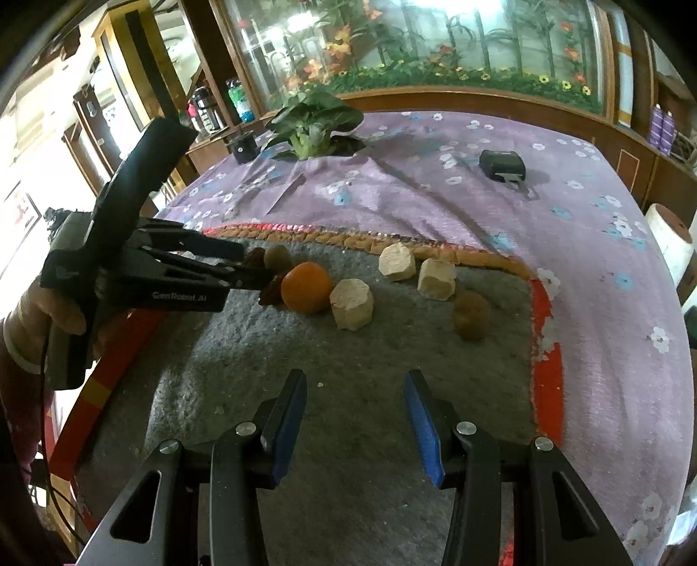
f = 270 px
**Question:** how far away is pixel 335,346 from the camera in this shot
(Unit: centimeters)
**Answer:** I'd estimate 16.5 cm.

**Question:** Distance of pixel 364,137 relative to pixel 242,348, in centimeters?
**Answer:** That's roughly 41.7 cm.

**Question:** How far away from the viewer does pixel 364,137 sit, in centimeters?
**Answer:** Maybe 40.7 cm.

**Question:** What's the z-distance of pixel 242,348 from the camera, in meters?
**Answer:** About 0.180 m from the camera.

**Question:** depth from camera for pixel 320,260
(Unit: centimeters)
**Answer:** It's 21.1 cm away.

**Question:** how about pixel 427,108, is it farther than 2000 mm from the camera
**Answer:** Nope

